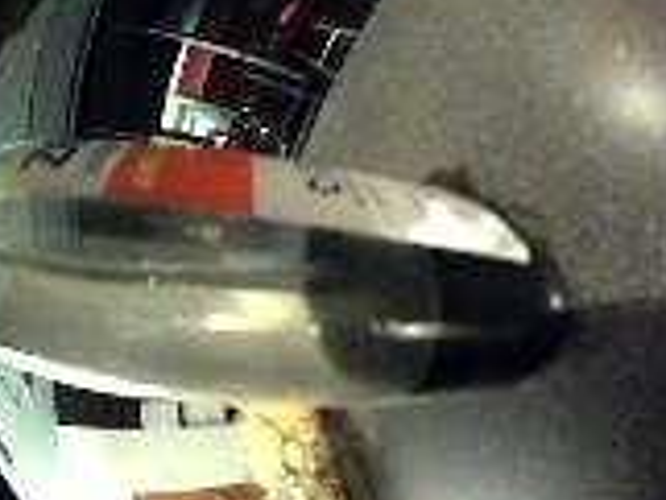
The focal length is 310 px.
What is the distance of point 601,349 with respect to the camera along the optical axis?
0.222 feet

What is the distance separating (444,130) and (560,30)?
0.075 meters

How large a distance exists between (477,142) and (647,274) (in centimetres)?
9.2

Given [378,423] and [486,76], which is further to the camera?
[378,423]

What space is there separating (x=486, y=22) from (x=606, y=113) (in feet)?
0.317

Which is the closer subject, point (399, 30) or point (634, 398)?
point (634, 398)

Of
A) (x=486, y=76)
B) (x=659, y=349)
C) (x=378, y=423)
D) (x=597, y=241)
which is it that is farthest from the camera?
(x=378, y=423)

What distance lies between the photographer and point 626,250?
6.5 cm

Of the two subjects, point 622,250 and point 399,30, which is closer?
point 622,250

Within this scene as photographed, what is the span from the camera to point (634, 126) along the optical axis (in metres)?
0.062

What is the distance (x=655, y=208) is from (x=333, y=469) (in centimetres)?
26.6

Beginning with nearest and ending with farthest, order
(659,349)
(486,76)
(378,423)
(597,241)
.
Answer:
(659,349) → (597,241) → (486,76) → (378,423)

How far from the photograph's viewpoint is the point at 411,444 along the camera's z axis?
0.479 ft

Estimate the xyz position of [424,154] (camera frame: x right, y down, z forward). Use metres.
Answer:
(0.048, -0.053, 0.163)

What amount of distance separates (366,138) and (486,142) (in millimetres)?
123

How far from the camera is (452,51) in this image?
15.2cm

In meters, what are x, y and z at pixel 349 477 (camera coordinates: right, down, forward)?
(0.002, 0.171, 0.204)

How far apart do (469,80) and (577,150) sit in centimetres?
7.7

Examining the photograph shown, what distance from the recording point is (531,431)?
86mm

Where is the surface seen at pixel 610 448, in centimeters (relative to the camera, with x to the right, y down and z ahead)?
(7.9, 6.3, 5.8)

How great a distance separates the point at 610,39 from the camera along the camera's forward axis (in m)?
0.069

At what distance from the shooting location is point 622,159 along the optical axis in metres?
0.067

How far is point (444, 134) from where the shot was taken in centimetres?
14.9
